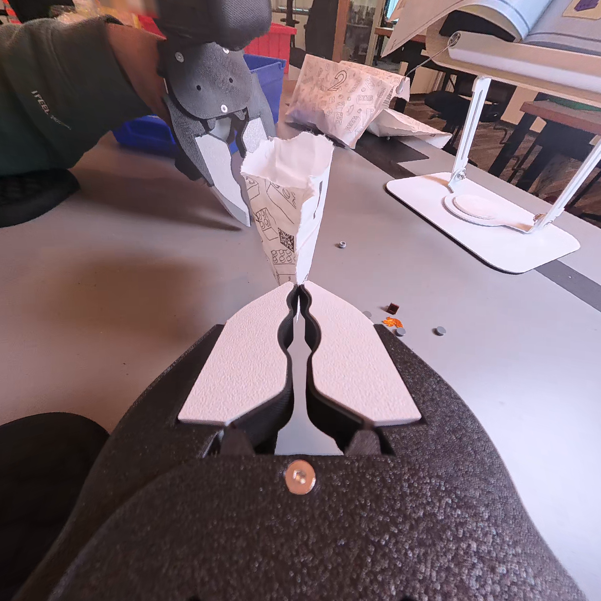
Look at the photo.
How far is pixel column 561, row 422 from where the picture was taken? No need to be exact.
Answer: 18 centimetres
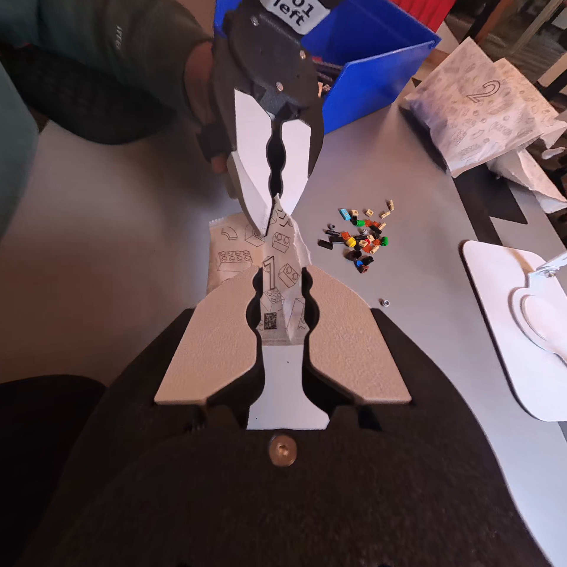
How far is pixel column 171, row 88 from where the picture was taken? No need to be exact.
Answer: 23 centimetres
